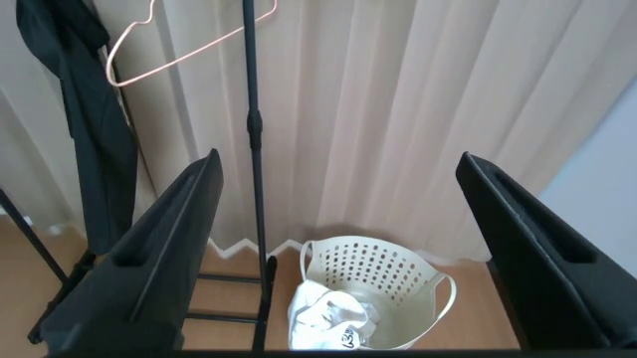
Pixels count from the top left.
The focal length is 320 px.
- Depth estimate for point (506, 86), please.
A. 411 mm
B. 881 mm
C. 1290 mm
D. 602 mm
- B.
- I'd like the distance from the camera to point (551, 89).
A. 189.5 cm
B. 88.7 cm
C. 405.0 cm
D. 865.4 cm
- B.
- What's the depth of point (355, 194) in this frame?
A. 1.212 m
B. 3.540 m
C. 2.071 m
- A.
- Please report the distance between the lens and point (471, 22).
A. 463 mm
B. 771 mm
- B.
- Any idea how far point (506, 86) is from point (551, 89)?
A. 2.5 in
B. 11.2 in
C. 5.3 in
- C.
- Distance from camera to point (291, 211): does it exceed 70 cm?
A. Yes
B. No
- A.
